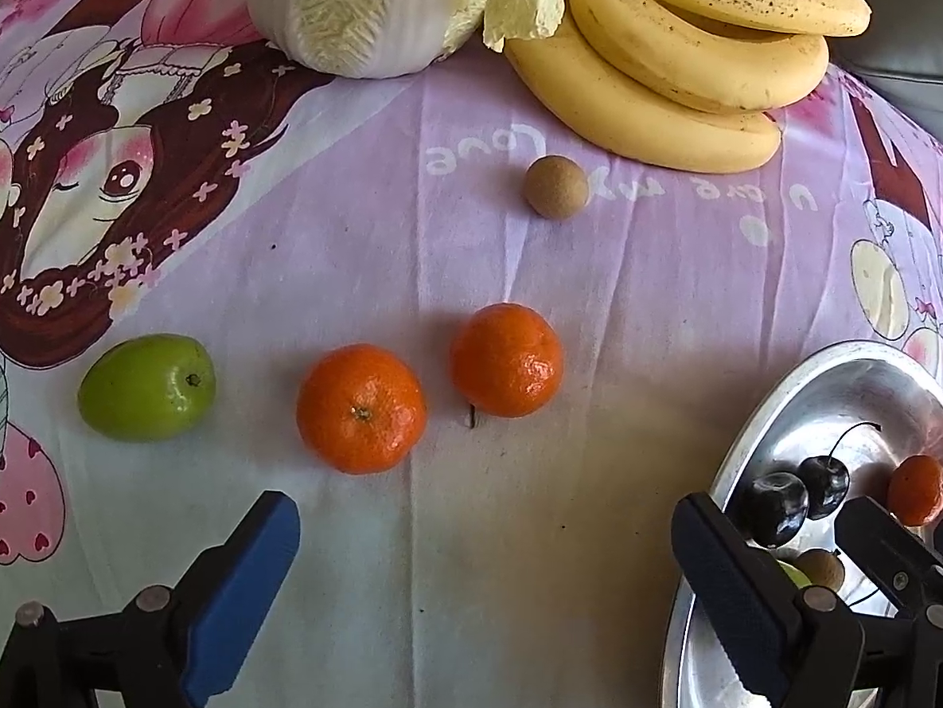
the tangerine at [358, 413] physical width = 1.5 inches
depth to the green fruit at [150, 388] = 5.1 inches
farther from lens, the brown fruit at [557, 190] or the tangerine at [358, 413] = The brown fruit
